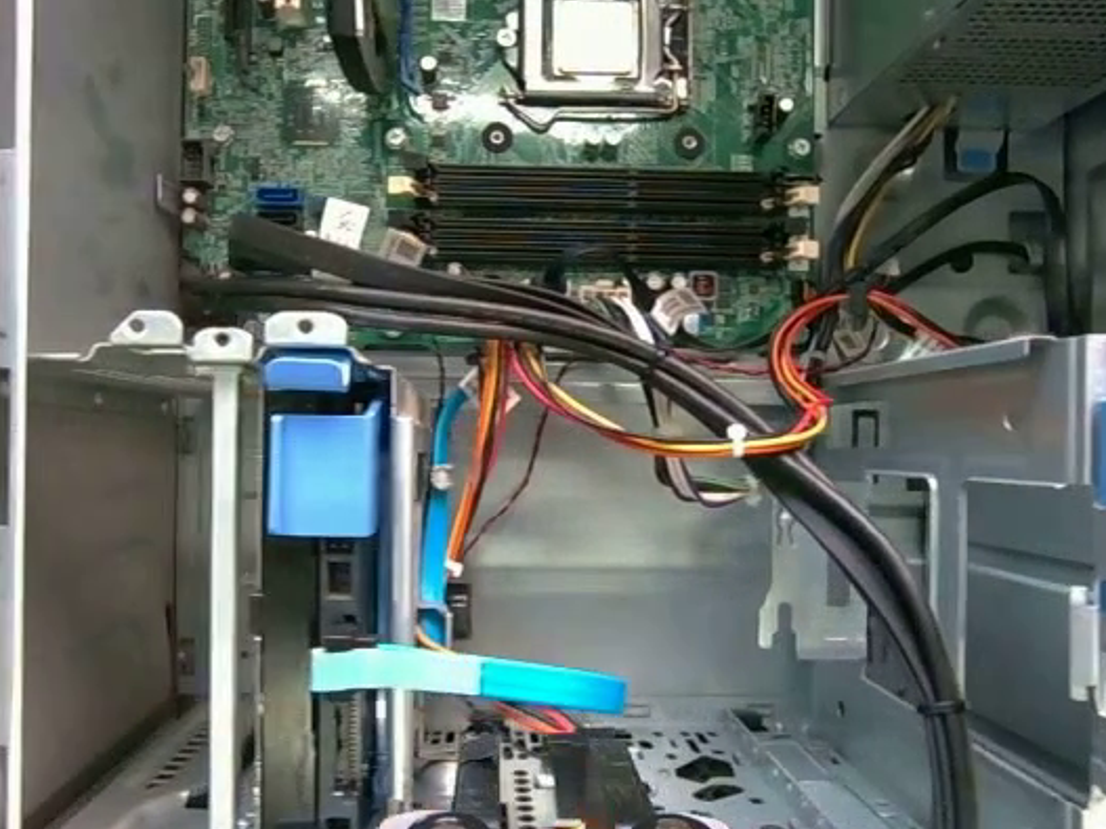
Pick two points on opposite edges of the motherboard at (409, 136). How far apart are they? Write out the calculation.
Physical size ≈ 24.4 cm
Edges: (185, 136), (815, 136)
Apparent size = 815 - 185 = 630 px
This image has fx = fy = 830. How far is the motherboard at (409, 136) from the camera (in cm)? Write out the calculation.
Depth = focal length · physical size / apparent size = 830 · 24.4 / 630 = 32.1 cm
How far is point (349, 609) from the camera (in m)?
0.18
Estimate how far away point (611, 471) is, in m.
0.34
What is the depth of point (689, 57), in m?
0.32
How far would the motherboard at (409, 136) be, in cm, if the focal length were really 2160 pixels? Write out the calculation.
Depth = focal length · physical size / apparent size = 2160 · 24.4 / 630 = 83.7 cm
